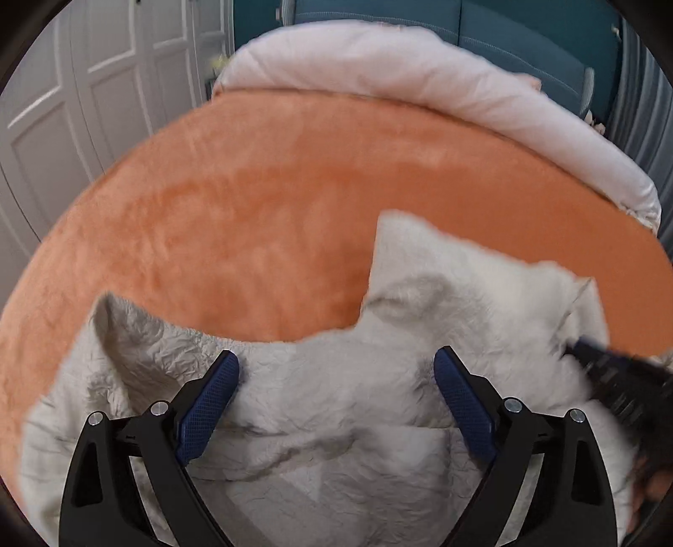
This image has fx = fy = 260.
Going straight from the surface at (213, 100) to the surface at (135, 164) covers 0.378 m.
The nearer to the camera, of the surface at (367, 108) and the surface at (233, 442), is the surface at (233, 442).
The surface at (135, 164) has a depth from the camera of 0.287 m.
The camera depth at the surface at (259, 487) is 0.084 m.
Of the surface at (213, 100) and the surface at (210, 256), the one sitting further away is the surface at (213, 100).
From the viewpoint of this photo, the surface at (397, 358) is 0.116 m away.
